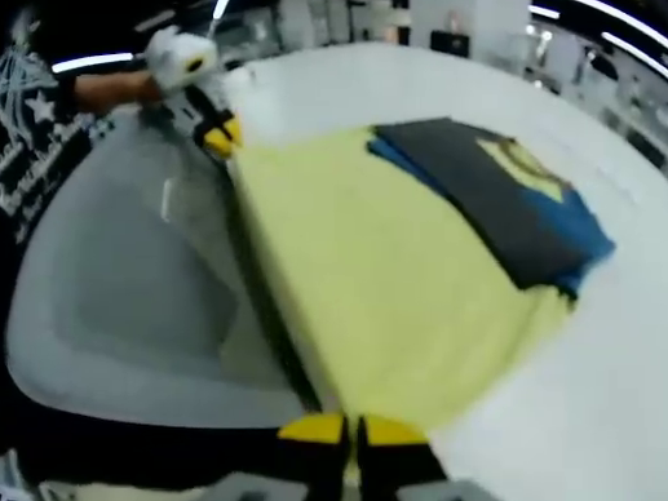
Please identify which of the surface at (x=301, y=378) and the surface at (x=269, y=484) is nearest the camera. the surface at (x=269, y=484)
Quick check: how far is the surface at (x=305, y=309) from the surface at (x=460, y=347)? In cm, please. 9.0 centimetres
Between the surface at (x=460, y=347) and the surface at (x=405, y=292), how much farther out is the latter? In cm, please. 2.8 centimetres
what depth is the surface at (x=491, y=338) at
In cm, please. 13.8 centimetres
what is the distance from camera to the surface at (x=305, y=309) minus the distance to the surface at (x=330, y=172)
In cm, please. -11.6 centimetres
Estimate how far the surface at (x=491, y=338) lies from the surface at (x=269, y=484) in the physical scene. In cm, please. 14.5 centimetres
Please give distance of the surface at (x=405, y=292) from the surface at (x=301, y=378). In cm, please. 8.5 centimetres
